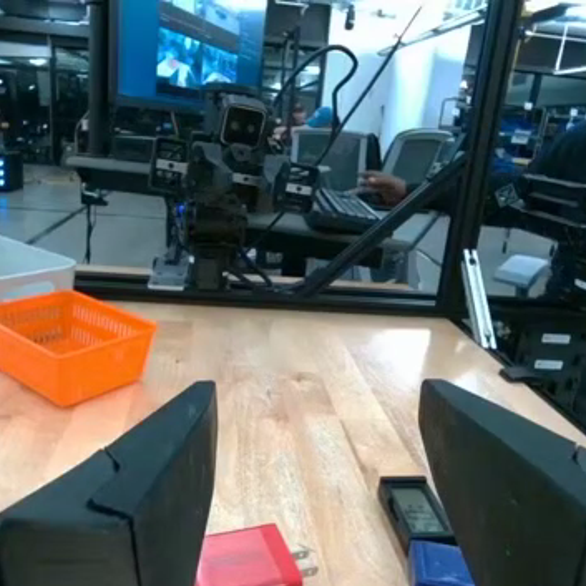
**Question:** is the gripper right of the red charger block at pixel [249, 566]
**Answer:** yes

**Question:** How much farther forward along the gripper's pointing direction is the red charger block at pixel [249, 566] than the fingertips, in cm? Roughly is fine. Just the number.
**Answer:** 12

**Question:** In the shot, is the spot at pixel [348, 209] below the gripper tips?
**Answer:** no

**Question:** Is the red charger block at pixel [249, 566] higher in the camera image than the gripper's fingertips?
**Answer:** no

